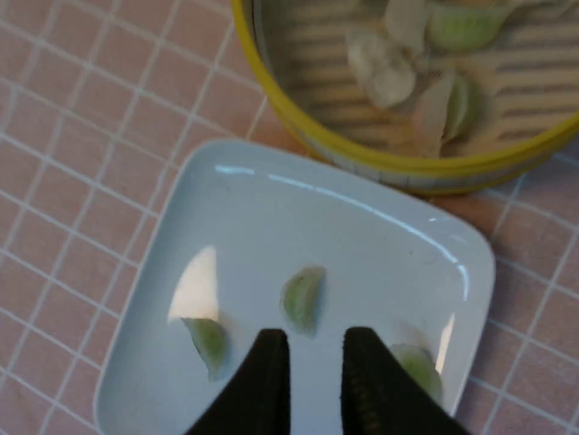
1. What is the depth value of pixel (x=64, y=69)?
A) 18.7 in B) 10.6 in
A
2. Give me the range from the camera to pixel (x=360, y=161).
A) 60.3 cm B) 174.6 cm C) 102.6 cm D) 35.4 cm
D
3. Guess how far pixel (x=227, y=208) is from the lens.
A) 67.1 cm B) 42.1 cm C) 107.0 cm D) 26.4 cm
B
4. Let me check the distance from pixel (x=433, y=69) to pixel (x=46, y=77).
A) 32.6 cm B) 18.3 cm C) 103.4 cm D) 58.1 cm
A
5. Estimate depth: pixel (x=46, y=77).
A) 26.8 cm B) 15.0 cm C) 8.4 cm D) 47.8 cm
D
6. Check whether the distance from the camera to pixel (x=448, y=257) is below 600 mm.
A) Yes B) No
A
